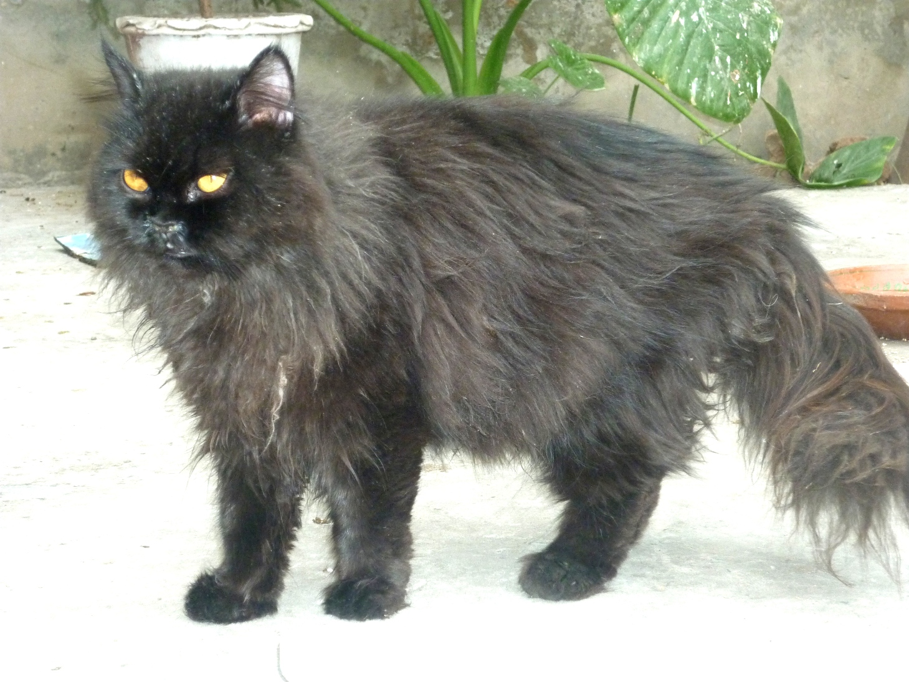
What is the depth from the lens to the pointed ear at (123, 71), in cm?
127.5
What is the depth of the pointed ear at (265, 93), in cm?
125.0
